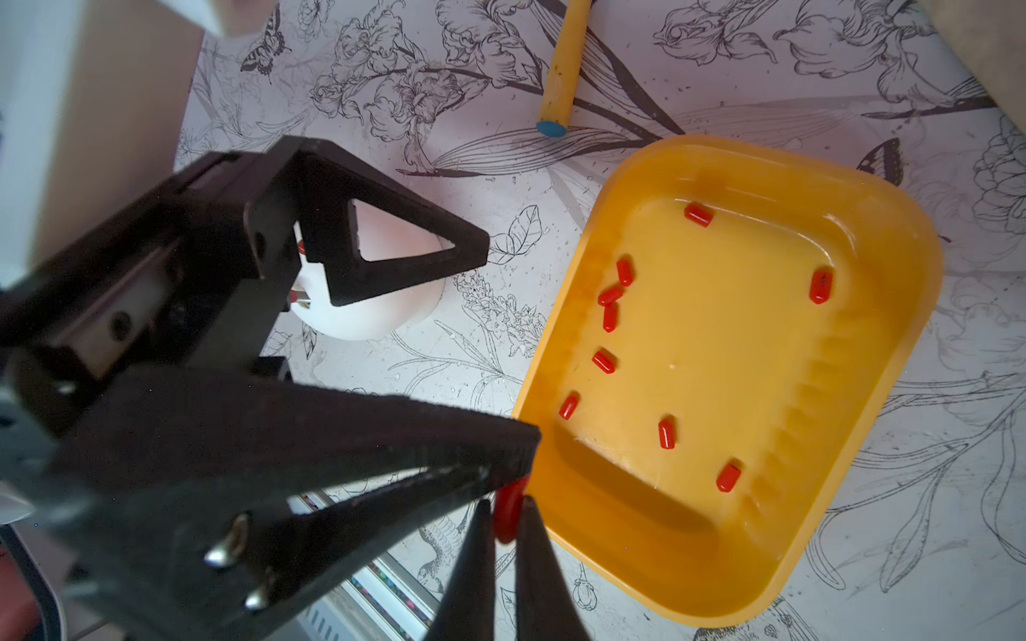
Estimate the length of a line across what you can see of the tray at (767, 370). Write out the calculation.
Real size ~ 24.3 cm
Edges: (599, 571), (814, 160)
Apparent size = sqrt((814 - 599)**2 + (571 - 160)**2) = 464 px
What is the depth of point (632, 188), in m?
0.244
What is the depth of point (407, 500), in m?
0.087
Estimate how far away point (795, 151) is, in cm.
24.0
